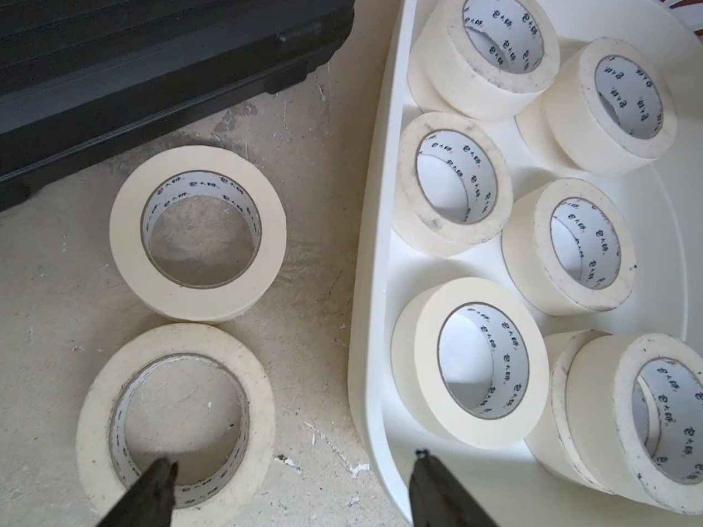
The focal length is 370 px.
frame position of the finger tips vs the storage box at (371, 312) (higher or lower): Lower.
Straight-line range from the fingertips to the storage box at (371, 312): 0.121 m.
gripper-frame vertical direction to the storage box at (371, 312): Down.
